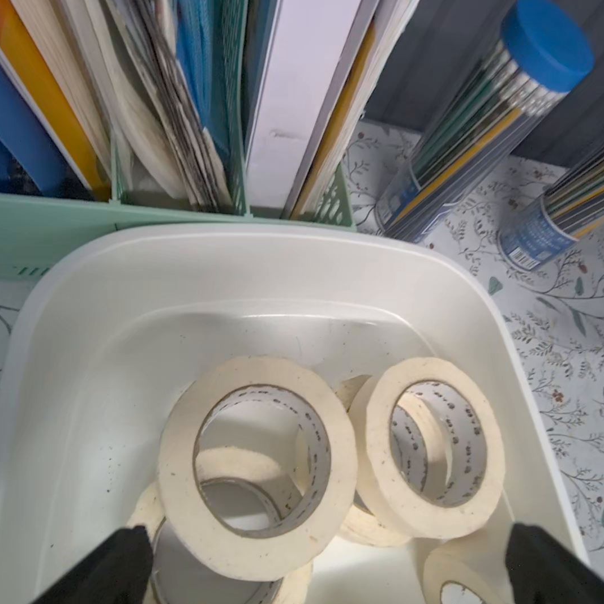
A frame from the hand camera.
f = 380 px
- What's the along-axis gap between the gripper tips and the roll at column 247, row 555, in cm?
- 6.6 cm.
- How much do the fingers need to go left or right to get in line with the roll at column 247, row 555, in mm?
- 40 mm to the left.
